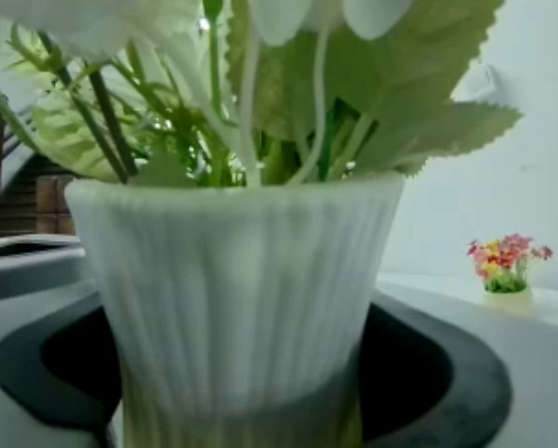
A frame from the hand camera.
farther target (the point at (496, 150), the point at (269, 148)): point at (496, 150)
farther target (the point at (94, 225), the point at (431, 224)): point at (431, 224)
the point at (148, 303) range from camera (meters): 0.069
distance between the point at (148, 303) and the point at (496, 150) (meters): 0.972
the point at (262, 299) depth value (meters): 0.070
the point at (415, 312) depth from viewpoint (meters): 0.086
